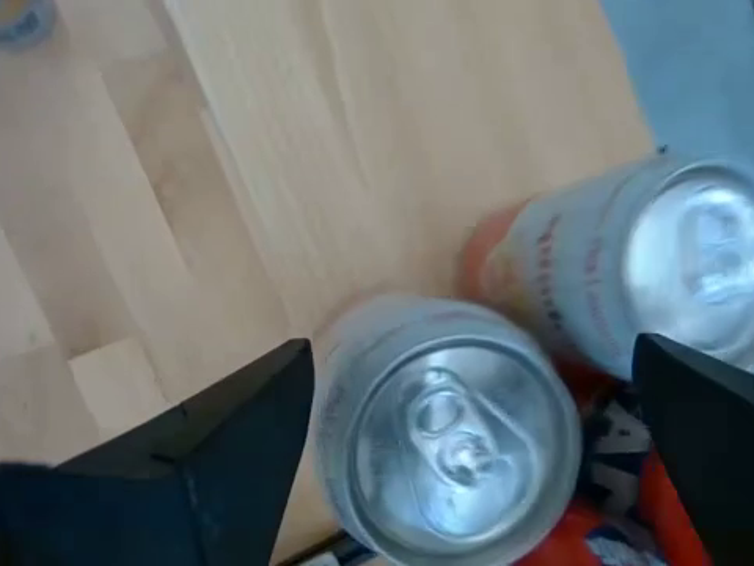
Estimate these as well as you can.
Q1. Give me the in-plane correction for aiming the gripper at the can at pixel (x=654, y=250).
[1] right by 1.8 inches, up by 0.8 inches
[2] left by 1.8 inches, up by 0.8 inches
A1. 1

Q2. How far does the pale slim canned beverage at pixel (x=2, y=29) sit to either side of the jaws?
[1] right by 10.4 inches
[2] left by 10.4 inches
A2. 2

Q3. Forward gap along the gripper's pointing direction between gripper tips and the can at pixel (x=654, y=250)?
A3. 0.9 inches

Q4. In the tool frame, what's the up-or-down component of the offset to the pale slim canned beverage at pixel (x=2, y=29) from the tool axis?
[1] down by 3.6 inches
[2] up by 3.6 inches
A4. 2

Q5. Tell me the distance from the viewpoint to the pale slim canned beverage at pixel (x=2, y=29).
[1] 12.0 inches
[2] 6.0 inches
A5. 1

